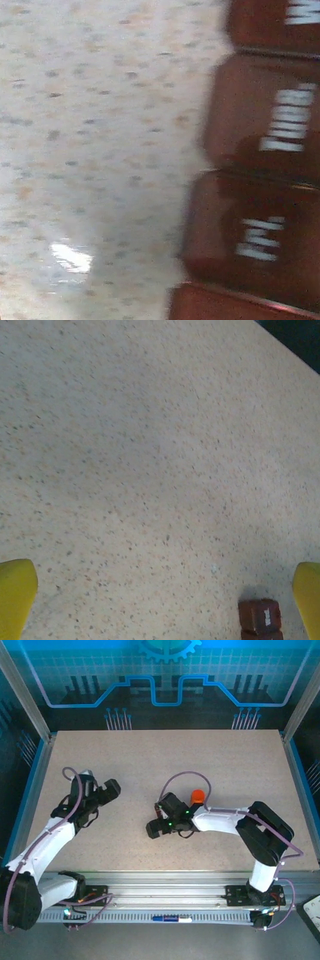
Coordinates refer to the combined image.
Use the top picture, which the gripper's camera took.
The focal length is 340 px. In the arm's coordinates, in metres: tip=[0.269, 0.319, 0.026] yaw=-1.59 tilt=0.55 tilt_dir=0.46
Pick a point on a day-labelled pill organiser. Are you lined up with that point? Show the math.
Day-labelled pill organiser: pixel (279, 208)
Going straight down, the gripper lands at: (164, 310)
Error right in the picture ≈ 0.029 m
Error up in the picture ≈ 0.029 m
Picture right, in the arm's axes = (cos(yaw), sin(yaw)) = (cos(-1.59), sin(-1.59)) = (-0.019, -1.000)
Picture up, in the arm's axes = (-sin(yaw), cos(yaw)) = (1.000, -0.019)
Move = error right × picture right + error up × picture up = 0.029 × (-0.019, -1.000) + 0.029 × (1.000, -0.019) = (0.028, -0.030) m
Target = tip + move = (0.269, 0.319) + (0.028, -0.030) = (0.297, 0.289) m
Length of the move = √(0.028² + (-0.030)²) = 0.041 m
Lined up (within 0.02 m)? 0.041 ≥ 0.02, so no
